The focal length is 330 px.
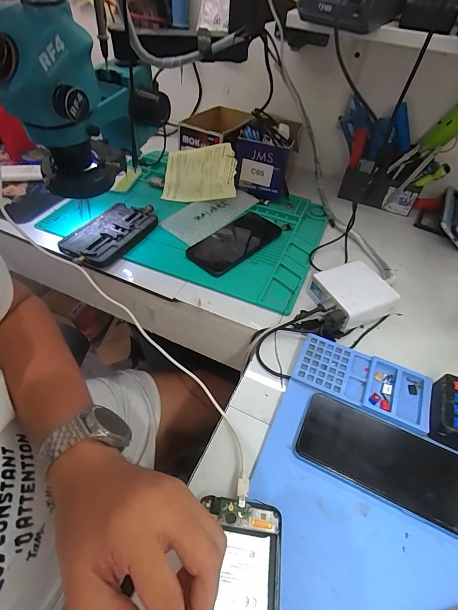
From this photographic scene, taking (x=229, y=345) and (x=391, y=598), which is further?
(x=229, y=345)

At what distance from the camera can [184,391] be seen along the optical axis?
1.999 feet

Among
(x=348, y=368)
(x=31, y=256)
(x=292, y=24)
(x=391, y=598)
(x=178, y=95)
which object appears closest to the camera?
(x=391, y=598)

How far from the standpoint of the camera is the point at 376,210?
2.181ft

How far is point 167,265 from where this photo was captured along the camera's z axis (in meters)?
0.516

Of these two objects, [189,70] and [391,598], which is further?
[189,70]

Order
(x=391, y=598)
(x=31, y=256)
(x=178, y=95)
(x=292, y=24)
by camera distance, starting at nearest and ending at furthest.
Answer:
(x=391, y=598)
(x=292, y=24)
(x=31, y=256)
(x=178, y=95)

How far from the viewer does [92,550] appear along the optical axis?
206mm

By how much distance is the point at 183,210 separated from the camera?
60.2cm

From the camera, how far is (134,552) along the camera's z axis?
0.197m

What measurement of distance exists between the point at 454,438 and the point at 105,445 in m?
0.338

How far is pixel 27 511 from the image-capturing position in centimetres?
30.4

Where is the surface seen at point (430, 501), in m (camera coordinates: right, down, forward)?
(0.185, 0.180, 0.305)

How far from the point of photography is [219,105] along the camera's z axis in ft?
2.563

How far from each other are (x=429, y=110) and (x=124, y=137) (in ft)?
1.658

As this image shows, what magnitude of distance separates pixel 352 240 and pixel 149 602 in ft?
1.838

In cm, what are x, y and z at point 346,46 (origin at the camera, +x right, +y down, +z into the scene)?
(16.3, -36.0, 46.4)

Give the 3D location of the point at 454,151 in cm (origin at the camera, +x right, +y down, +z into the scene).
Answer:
(41.4, -28.2, 61.4)

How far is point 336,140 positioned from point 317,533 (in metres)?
0.694

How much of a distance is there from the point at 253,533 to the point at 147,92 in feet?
1.840

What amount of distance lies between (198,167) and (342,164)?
310 mm

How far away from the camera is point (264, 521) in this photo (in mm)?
291

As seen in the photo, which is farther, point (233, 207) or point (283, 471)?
point (233, 207)
